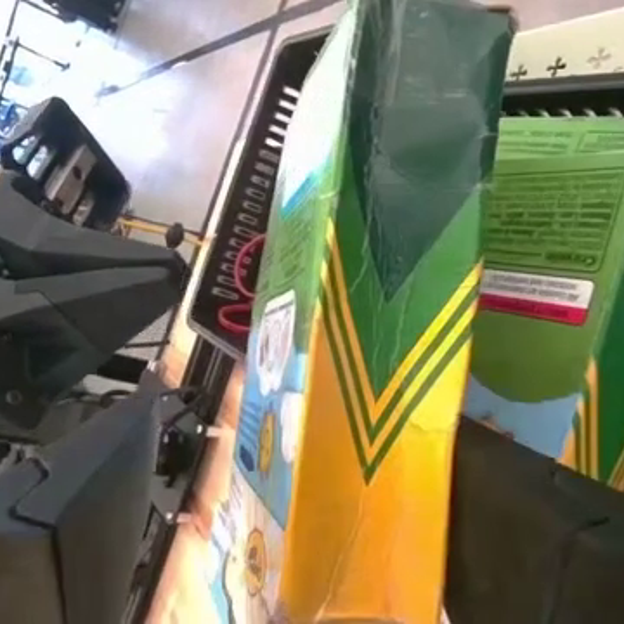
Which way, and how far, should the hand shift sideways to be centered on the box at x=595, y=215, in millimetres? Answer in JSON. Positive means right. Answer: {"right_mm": 56}
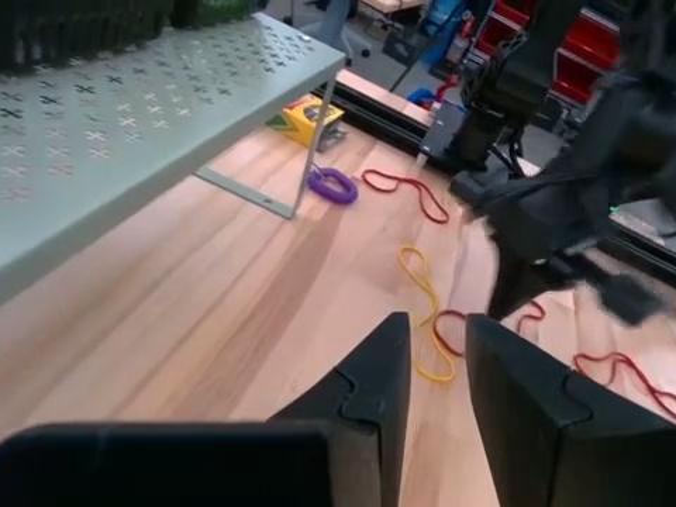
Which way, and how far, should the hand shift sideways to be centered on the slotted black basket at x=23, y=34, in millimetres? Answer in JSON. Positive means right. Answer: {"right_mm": -138}
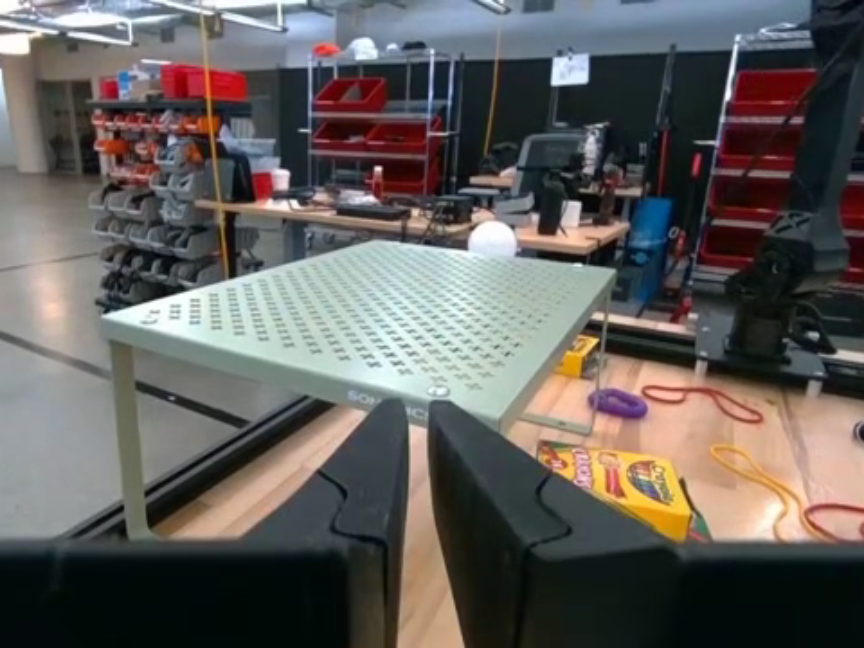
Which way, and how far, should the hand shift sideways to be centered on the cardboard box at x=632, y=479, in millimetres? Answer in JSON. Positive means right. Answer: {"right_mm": 177}
